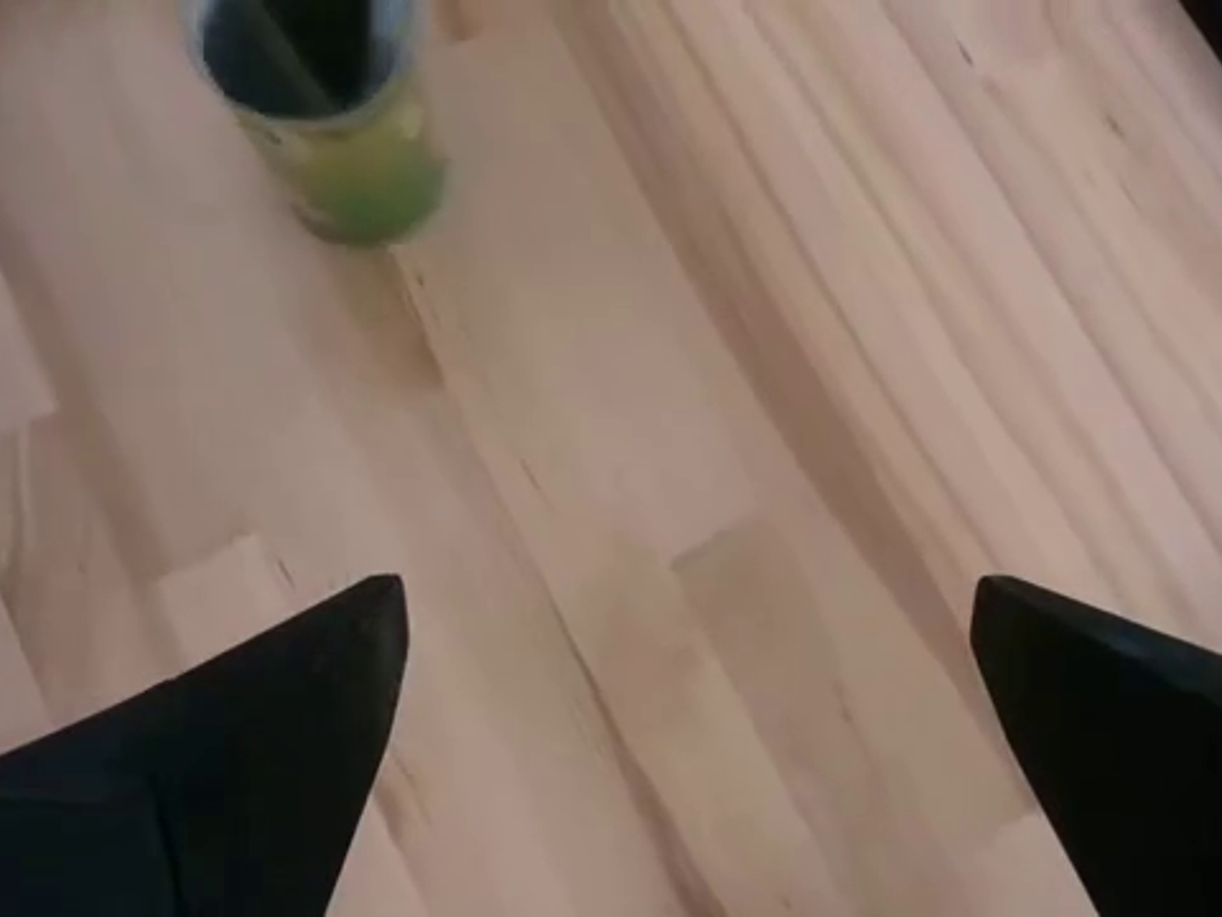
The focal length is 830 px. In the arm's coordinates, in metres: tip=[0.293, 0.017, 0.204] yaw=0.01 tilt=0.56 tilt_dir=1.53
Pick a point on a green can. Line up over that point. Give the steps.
Green can: pixel (306, 62)
Where the gripper would land: (633, 624)
Error right in the picture ≈ -0.103 m
Error up in the picture ≈ 0.163 m
Picture right, in the arm's axes = (cos(yaw), sin(yaw)) = (cos(0.01), sin(0.01)) = (1.000, 0.010)
Picture up, in the arm's axes = (-sin(yaw), cos(yaw)) = (-0.010, 1.000)
Move = error right * picture right + error up * picture up = -0.103 * (1.000, 0.010) + 0.163 * (-0.010, 1.000) = (-0.105, 0.162) m
Target = tip + move = (0.293, 0.017) + (-0.105, 0.162) = (0.188, 0.179) m
Length of the move = sqrt((-0.105)^2 + 0.162^2) = 0.193 m
Lined up already (within 0.02 m)? 0.193 >= 0.02, so no
